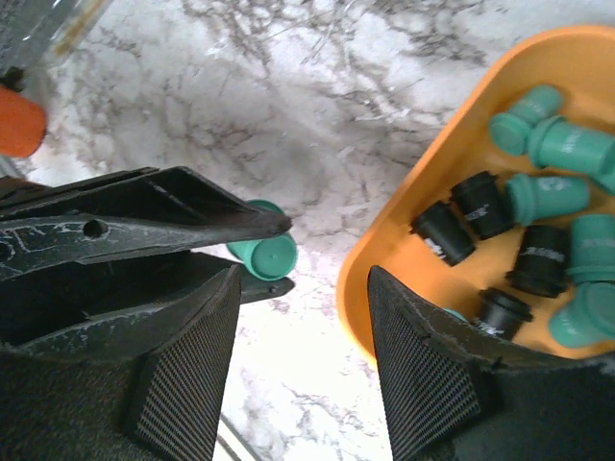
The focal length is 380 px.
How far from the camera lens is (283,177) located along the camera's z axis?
0.36m

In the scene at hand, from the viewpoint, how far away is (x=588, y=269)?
227mm

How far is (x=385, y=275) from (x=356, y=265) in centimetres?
12.9

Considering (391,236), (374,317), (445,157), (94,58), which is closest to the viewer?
(374,317)

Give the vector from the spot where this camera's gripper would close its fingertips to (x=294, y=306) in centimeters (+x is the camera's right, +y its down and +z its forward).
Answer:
(-0.8, 4.8, 18.9)

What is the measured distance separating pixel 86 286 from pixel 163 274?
0.127 ft

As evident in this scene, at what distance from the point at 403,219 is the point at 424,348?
7.98 inches

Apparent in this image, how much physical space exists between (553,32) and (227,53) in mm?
308

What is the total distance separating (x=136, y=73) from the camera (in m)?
0.46

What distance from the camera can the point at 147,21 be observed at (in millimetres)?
464

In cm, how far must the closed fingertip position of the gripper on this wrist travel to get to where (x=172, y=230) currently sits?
5.7

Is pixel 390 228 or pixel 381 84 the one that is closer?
pixel 390 228

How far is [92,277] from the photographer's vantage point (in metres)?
0.18

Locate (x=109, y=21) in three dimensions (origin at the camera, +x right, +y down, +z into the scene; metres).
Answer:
(-0.265, -0.279, 0.493)

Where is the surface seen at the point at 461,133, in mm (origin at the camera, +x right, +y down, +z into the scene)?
(103, -67, 255)

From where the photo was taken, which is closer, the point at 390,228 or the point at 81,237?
the point at 81,237

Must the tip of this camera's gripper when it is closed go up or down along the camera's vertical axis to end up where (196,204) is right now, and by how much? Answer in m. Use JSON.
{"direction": "up", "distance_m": 0.032}

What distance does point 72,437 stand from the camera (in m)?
0.05

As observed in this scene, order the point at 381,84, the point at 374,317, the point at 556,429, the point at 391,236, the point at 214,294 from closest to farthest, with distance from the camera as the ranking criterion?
the point at 556,429
the point at 214,294
the point at 374,317
the point at 391,236
the point at 381,84

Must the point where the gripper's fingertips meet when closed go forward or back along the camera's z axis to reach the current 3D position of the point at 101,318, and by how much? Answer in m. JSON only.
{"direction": "forward", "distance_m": 0.019}

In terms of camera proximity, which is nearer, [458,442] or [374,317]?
[458,442]

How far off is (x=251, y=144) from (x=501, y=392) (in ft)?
1.17

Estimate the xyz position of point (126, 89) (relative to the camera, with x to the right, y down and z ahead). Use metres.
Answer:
(-0.226, -0.176, 0.462)

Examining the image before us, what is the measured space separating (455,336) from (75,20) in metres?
0.64

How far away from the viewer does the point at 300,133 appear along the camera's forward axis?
0.36 m

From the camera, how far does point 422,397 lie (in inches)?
3.21

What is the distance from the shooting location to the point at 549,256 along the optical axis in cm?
23.9
